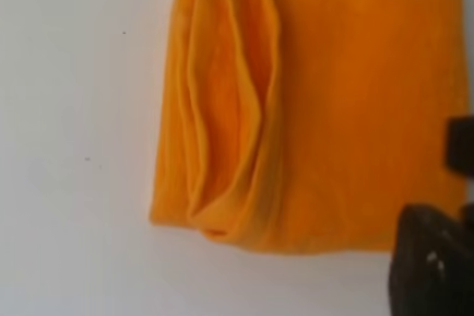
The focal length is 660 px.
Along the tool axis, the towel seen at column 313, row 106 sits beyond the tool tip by 233 millimetres.
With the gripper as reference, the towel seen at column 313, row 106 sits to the right.
